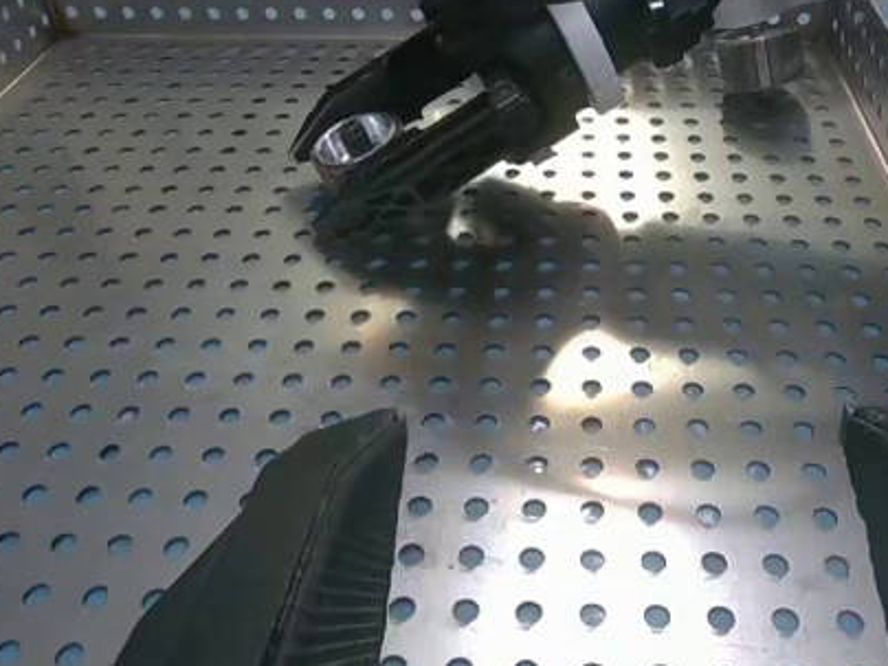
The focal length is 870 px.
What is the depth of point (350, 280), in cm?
29.3
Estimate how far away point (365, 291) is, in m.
0.292
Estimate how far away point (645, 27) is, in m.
0.290
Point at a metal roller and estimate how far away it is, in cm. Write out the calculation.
Position in the image: (348, 139)
Edges: (317, 171), (384, 113)
Apparent span = sqrt((384 - 317)^2 + (171 - 113)^2) = 89 px
Physical span ≈ 3.2 cm
Depth = focal length * physical span / apparent span = 870 * 3.2 / 89 = 31.3 cm
